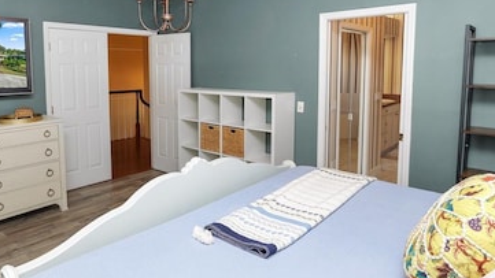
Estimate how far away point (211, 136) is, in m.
4.199
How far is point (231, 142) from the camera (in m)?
3.958
